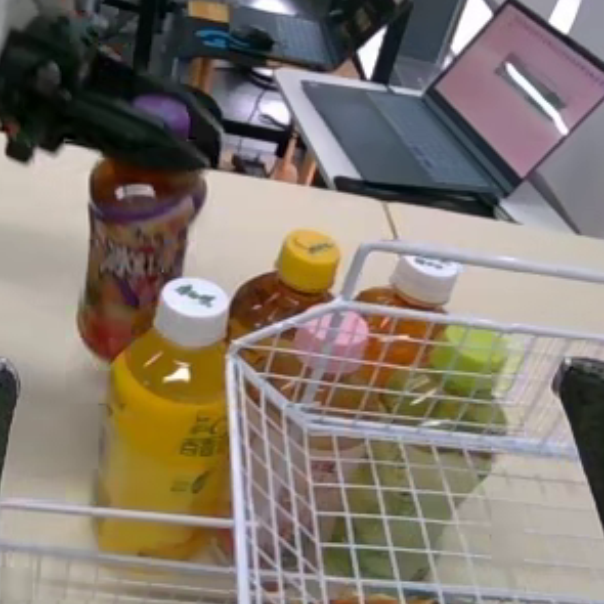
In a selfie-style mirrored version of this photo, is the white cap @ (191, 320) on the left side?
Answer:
No.
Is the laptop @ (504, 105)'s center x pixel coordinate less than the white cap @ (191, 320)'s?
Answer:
No.
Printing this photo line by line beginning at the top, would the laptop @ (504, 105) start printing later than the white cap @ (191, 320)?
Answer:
No.
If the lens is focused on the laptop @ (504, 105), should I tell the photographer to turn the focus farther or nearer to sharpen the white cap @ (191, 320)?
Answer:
Nearer.
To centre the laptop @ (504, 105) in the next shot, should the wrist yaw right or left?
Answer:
Right.
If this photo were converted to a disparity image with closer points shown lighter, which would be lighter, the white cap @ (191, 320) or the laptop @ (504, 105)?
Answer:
The white cap.
